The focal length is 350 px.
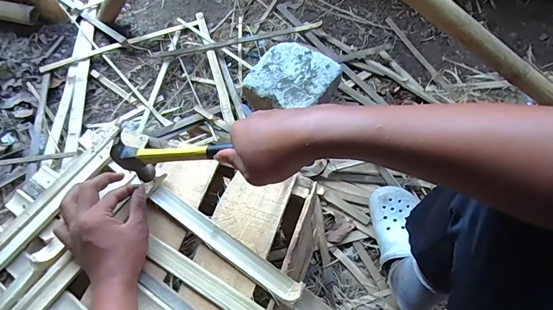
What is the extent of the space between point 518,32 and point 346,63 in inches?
20.16

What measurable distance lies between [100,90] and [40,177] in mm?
582

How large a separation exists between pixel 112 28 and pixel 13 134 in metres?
0.42

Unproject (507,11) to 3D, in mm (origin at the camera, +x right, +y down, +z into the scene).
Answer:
(680, -422, 1017)

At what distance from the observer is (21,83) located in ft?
3.37

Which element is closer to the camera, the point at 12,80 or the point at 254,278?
the point at 254,278

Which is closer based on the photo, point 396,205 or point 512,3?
point 396,205

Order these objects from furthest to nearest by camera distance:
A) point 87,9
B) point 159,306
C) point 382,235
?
point 87,9 > point 382,235 > point 159,306

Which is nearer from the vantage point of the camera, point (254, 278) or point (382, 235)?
point (254, 278)

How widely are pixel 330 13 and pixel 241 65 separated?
0.35m

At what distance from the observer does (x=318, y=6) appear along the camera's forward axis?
1.13 m

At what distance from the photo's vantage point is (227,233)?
462mm

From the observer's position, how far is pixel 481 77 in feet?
2.99

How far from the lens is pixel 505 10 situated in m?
1.02

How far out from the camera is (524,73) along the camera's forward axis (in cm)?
67.5

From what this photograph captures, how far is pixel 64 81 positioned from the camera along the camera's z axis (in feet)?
3.36

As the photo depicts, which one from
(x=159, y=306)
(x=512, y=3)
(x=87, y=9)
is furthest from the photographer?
(x=87, y=9)

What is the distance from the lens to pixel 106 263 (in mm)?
394

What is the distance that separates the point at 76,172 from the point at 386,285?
63.9 cm

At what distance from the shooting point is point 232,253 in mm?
446

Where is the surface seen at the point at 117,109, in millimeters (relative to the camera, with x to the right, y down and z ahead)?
(-457, -132, 993)

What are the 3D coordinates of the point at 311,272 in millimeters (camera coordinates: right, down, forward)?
(79, 264, 774)

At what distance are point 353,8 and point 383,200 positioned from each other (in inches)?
26.53
